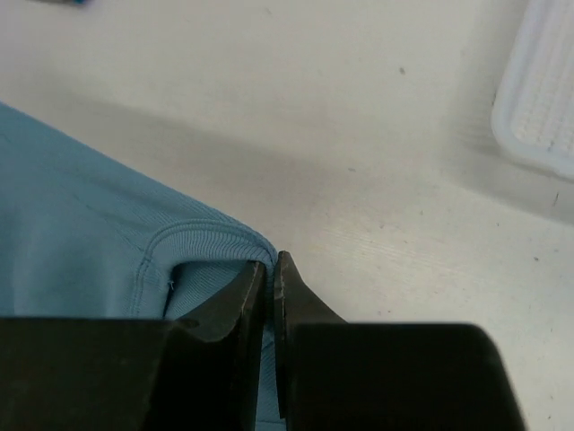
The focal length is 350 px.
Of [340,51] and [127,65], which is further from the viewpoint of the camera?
[127,65]

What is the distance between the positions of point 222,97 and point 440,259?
0.35 m

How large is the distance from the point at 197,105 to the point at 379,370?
1.659ft

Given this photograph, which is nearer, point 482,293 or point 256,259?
point 256,259

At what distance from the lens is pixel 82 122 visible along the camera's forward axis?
52.3cm

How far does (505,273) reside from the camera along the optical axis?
0.38 m

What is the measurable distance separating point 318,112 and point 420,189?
0.16 m

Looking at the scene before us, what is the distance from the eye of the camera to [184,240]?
0.17 meters

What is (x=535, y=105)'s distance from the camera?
0.40m

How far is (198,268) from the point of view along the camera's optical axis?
0.18m

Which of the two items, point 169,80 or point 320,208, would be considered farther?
point 169,80

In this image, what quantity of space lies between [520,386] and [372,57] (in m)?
0.41

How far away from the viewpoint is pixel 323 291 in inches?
16.35

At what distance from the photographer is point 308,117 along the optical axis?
17.75 inches

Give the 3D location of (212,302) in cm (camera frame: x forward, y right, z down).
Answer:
(9.0, -1.9, 2.1)

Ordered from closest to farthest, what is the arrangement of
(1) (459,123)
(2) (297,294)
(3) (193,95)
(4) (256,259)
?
(2) (297,294) < (4) (256,259) < (1) (459,123) < (3) (193,95)

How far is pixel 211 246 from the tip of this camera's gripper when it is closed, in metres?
0.03

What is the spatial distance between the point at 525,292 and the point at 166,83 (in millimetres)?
526

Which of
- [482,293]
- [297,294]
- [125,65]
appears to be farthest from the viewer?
[125,65]

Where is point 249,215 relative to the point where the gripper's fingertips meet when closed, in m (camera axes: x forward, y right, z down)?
(0.298, -0.041, -0.024)

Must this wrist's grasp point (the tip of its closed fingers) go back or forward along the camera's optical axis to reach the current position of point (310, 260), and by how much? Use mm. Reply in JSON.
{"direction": "forward", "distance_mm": 274}

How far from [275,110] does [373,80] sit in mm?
130

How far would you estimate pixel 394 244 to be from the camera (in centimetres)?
40.6

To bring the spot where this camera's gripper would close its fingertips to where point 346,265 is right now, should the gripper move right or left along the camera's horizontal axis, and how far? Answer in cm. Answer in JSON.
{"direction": "right", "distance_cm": 7.6}

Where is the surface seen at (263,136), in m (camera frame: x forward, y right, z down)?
(0.460, -0.032, -0.111)

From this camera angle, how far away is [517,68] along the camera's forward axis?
0.41 m

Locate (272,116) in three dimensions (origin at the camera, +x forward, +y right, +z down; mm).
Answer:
(461, -20, -137)
